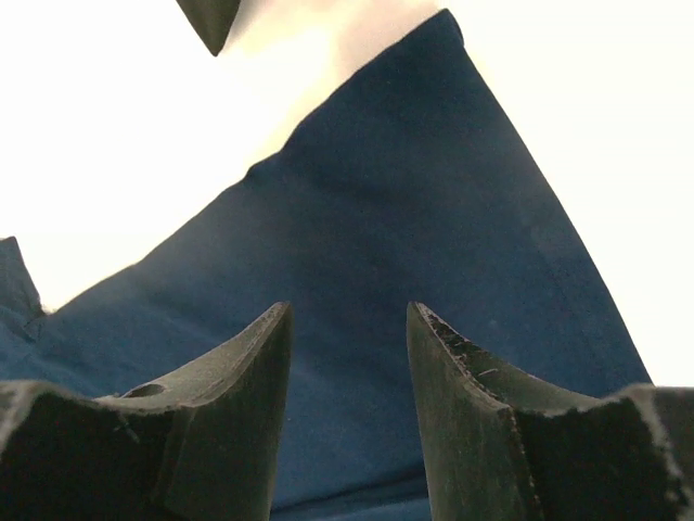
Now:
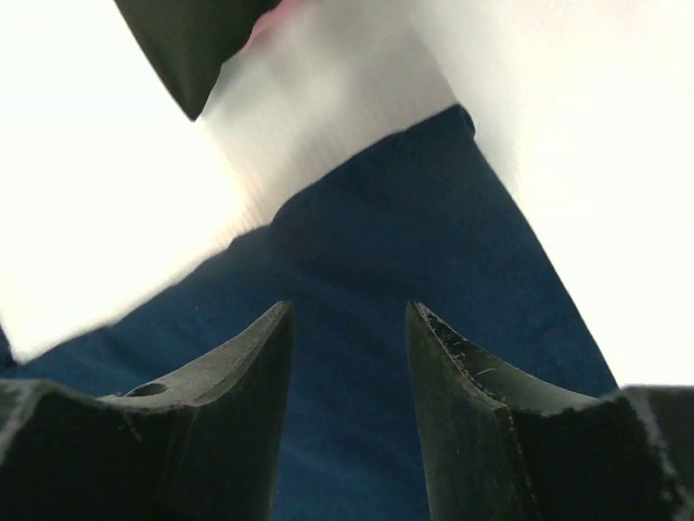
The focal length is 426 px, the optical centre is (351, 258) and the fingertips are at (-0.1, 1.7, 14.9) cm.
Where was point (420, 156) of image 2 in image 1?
[416, 67]
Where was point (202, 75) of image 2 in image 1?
[224, 10]
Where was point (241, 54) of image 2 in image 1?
out of view
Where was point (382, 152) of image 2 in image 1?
[381, 64]
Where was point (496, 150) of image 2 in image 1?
[485, 62]
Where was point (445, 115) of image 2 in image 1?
[435, 20]
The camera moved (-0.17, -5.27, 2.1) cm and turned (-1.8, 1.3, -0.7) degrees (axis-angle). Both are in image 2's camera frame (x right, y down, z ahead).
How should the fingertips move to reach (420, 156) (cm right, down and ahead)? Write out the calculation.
Same point in image 1: (416, 67)
Lens distortion: small
With the camera's turn undone = (416, 67) rotated by (1.8, -1.3, 0.7) degrees = (409, 52)
Shift in y = 52 - 156 = -104 px
Pixels from centre = 52 - 258 = -206 px
Depth = (focal length × move down - pixels from centre × move ahead) / shift = (426 × (-5.27) - (-206) × 2.1) / (-104) = (-2245.02 - (-432.6)) / (-104) = -1812.42 / (-104) = 17.4 cm
Right of the camera = (x - centre x) × depth / focal length = (420 - 351) × 17.4 / 426 = 2.8 cm
Down from the camera = (y - centre y) × depth / focal length = (156 - 258) × 17.4 / 426 = -4.2 cm
Offset = (right, down, depth) - fingertips = (2.8, -4.2, 17.4) - (-0.1, 1.7, 14.9) = (2.9, -5.9, 2.5) cm
Between the fingers? no
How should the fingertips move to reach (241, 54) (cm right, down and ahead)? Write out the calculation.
Same point in image 1: out of view, so can't triangulate
Estimated depth ≈ 20.3 cm
Right of the camera = (x - centre x) × depth / focal length = (241 - 351) × 20.3 / 426 = -5.2 cm
Down from the camera = (y - centre y) × depth / focal length = (54 - 258) × 20.3 / 426 = -9.7 cm
Offset = (right, down, depth) - fingertips = (-5.2, -9.7, 20.3) - (-0.1, 1.7, 14.9) = (-5.1, -11.4, 5.4) cm
Between the fingers? no
